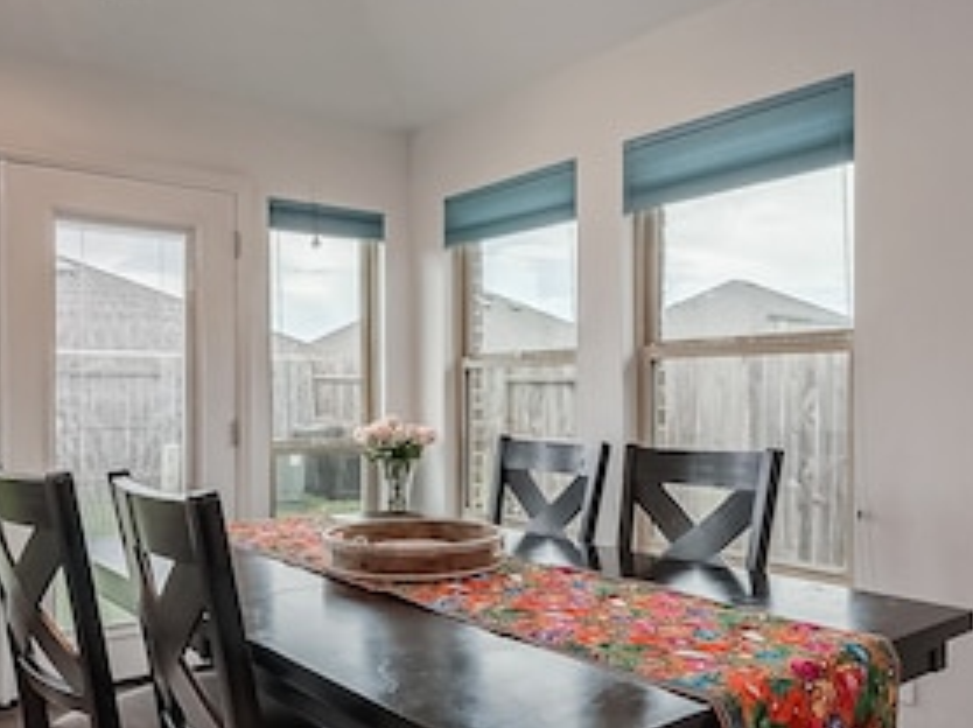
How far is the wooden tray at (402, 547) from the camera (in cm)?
199.3
